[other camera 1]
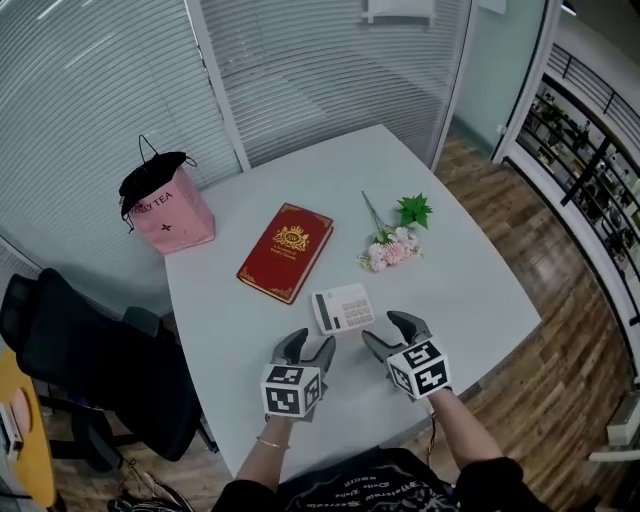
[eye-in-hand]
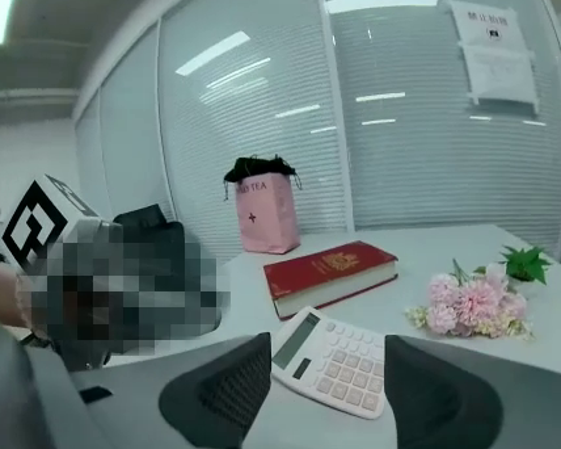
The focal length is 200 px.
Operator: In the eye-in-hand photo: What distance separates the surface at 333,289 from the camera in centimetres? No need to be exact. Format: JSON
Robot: {"result_cm": 35}
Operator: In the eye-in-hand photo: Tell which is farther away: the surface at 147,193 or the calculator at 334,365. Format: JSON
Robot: {"result": "surface at 147,193"}
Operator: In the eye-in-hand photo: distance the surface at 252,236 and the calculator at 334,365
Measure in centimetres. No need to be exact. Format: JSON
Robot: {"result_cm": 58}
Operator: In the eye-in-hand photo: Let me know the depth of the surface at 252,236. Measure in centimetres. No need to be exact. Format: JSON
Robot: {"result_cm": 75}
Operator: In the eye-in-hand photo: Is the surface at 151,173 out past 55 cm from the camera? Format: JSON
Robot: {"result": true}
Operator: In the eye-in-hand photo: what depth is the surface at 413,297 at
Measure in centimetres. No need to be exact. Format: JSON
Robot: {"result_cm": 30}
